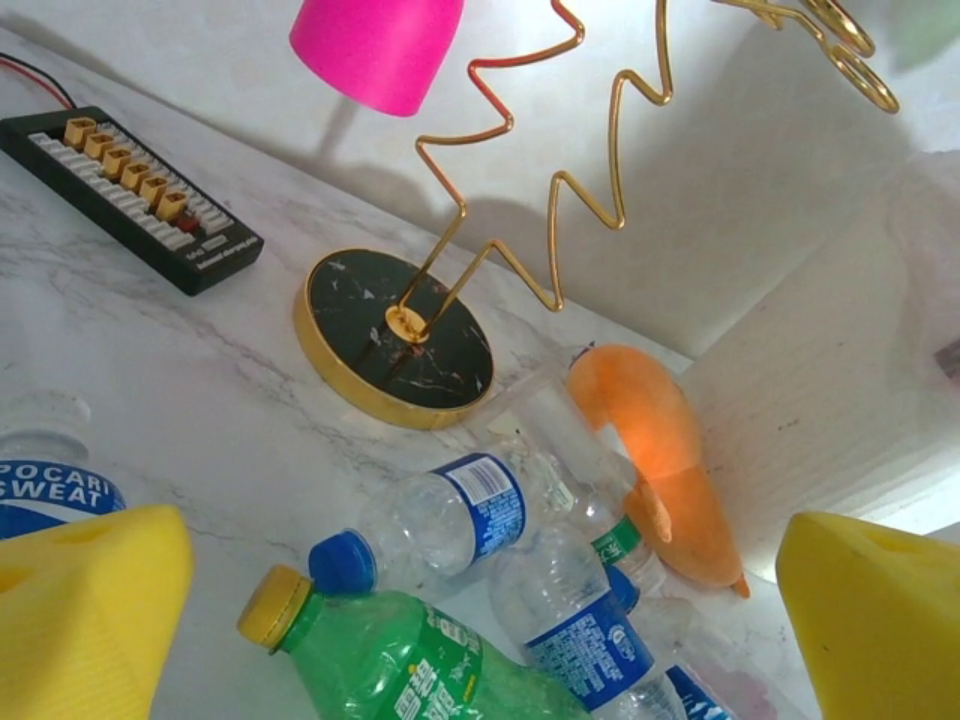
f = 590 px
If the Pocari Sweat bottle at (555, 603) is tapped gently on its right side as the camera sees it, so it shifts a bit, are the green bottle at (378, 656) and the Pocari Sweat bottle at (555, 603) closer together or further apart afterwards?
Closer together.

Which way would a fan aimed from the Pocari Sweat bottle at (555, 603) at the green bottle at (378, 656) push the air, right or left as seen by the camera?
Left.

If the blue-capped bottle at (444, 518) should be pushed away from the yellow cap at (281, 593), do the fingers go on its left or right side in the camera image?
Left.

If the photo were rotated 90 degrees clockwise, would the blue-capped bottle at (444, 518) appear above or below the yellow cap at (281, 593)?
Below.

